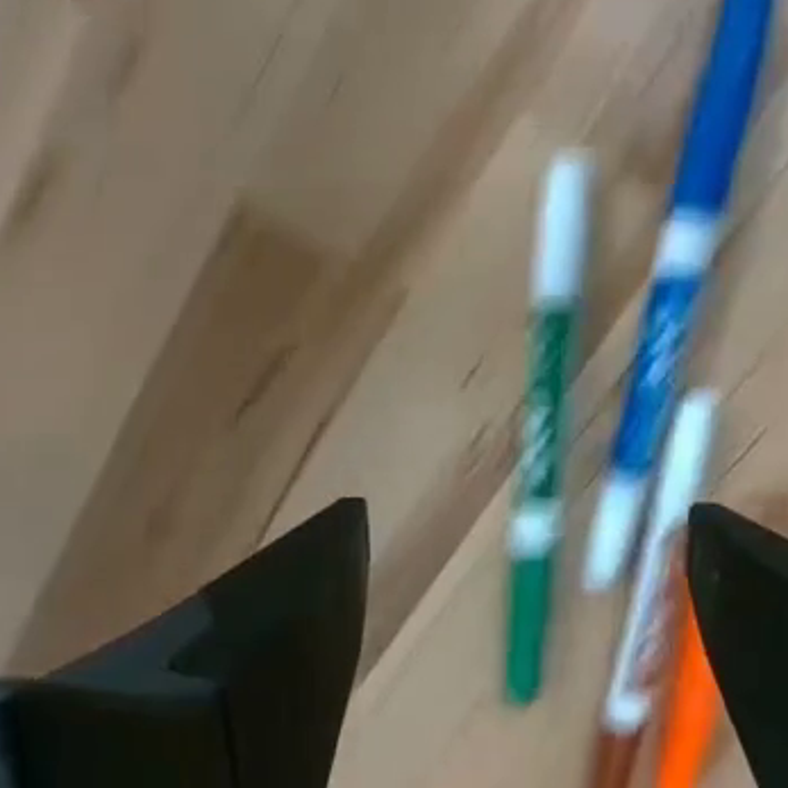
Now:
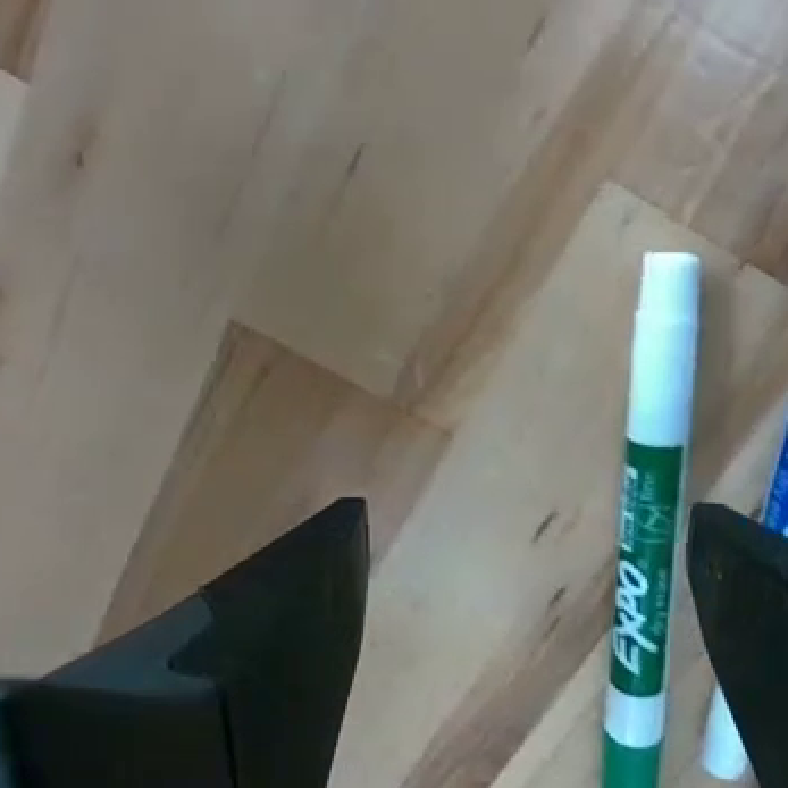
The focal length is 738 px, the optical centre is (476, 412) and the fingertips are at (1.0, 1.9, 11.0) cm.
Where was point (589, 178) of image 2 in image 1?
[510, 109]
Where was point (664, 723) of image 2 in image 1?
[556, 541]
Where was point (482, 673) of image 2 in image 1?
[414, 507]
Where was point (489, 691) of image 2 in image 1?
[420, 521]
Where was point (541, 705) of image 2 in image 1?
[460, 533]
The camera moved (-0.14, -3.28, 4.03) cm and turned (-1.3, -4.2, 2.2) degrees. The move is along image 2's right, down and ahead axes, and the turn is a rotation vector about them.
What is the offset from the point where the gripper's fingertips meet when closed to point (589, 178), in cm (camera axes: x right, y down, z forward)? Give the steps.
Same point in image 1: (510, 109)
Lens distortion: small
Without the rotation = (510, 109) rotated by (1.3, 4.2, -2.2) degrees = (553, 85)
Disparity in y = 85 − 178 = -93 px
Pixels from centre = 85 − 412 = -327 px
Depth = (focal length × move down − pixels from centre × move ahead) / disparity = (738 × (-3.28) − (-327) × 4.03) / (-93) = (-2420.64 − (-1317.81)) / (-93) = -1102.83 / (-93) = 11.9 cm
Right of the camera = (x − centre x) × depth / focal length = (589 − 476) × 11.9 / 738 = 1.8 cm
Down from the camera = (y − centre y) × depth / focal length = (178 − 412) × 11.9 / 738 = -3.8 cm
Offset = (right, down, depth) − fingertips = (1.8, -3.8, 11.9) − (1.0, 1.9, 11.0) = (0.8, -5.7, 0.9) cm
Between the fingers? no
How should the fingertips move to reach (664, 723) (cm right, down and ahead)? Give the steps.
Same point in image 1: (556, 541)
Lens distortion: small
Without the rotation = (556, 541) rotated by (1.3, 4.2, -2.2) degrees = (615, 521)
Disparity in y = 521 − 723 = -202 px
Pixels from centre = 521 − 412 = 109 px
Depth = (focal length × move down − pixels from centre × move ahead) / disparity = (738 × (-3.28) − 109 × 4.03) / (-202) = (-2420.64 − 439.27) / (-202) = -2859.91 / (-202) = 14.2 cm
Right of the camera = (x − centre x) × depth / focal length = (664 − 476) × 14.2 / 738 = 3.6 cm
Down from the camera = (y − centre y) × depth / focal length = (723 − 412) × 14.2 / 738 = 6.0 cm
Offset = (right, down, depth) − fingertips = (3.6, 6.0, 14.2) − (1.0, 1.9, 11.0) = (2.6, 4.1, 3.2) cm
Between the fingers? no
